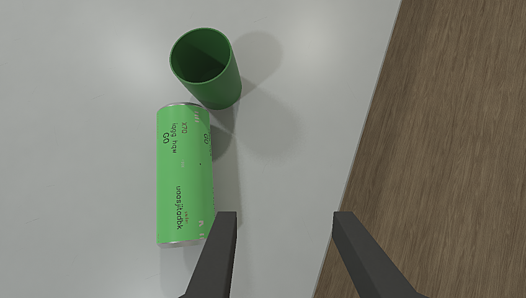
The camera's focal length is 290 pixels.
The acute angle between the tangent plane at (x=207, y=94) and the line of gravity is 2 degrees.
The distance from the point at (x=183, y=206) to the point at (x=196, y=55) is 6.3 inches.
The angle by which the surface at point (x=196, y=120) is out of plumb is 41 degrees.
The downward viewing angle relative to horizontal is 73 degrees.
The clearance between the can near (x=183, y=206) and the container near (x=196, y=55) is 0.3 inches.
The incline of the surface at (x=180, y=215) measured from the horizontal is 10 degrees.
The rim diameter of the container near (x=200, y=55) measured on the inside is 2.3 inches.
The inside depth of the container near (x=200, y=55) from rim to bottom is 2.5 inches.
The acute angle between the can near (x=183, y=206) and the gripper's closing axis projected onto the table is 84 degrees.
